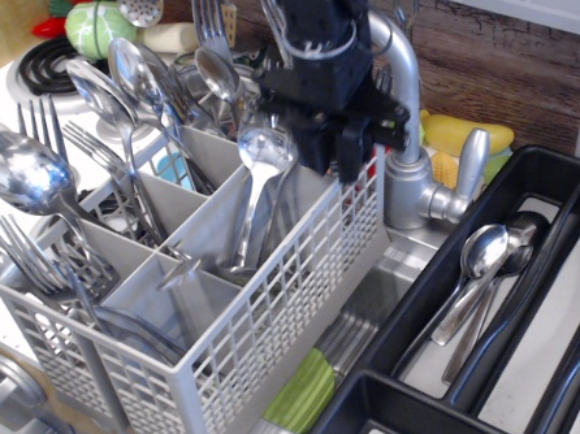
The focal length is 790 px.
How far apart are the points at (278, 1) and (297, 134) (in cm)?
9.1
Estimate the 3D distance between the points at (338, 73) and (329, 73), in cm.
0.5
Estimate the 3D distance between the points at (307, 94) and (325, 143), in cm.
6.2
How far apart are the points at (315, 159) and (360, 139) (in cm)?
4.9
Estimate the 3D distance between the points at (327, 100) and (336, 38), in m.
0.046
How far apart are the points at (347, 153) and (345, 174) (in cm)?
2.3
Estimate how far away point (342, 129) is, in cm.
47.4
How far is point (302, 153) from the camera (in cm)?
50.1
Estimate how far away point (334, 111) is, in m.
0.459
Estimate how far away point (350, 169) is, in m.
0.494
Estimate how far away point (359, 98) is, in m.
0.464
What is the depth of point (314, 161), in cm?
50.7
